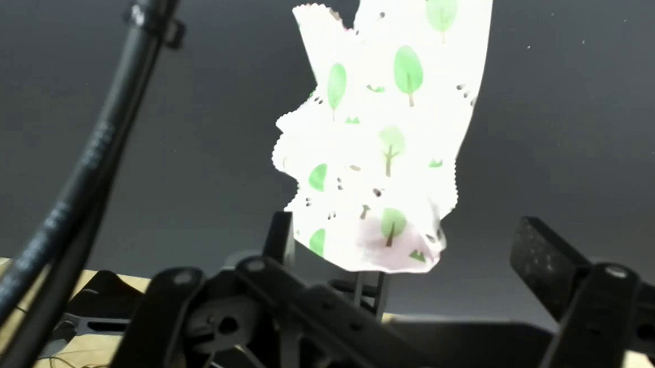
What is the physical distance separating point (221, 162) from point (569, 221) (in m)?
0.391

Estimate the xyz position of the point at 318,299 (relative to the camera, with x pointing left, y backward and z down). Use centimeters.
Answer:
(0.2, -9.3, 2.6)

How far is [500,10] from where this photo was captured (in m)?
0.362

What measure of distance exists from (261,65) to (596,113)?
0.328 m

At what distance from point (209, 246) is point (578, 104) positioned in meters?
0.437

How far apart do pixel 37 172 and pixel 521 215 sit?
1.855 ft

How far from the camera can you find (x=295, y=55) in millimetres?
399

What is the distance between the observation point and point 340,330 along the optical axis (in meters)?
0.083

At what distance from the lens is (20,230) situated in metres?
0.539

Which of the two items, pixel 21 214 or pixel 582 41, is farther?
pixel 21 214

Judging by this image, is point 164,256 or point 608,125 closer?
point 608,125

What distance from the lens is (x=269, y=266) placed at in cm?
11.6

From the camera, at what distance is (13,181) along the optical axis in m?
0.504

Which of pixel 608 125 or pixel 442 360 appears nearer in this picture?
pixel 442 360

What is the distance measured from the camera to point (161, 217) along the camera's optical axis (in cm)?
50.5

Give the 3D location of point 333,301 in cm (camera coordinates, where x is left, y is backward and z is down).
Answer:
(-0.1, -9.3, 2.6)

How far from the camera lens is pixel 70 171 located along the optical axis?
0.488 meters
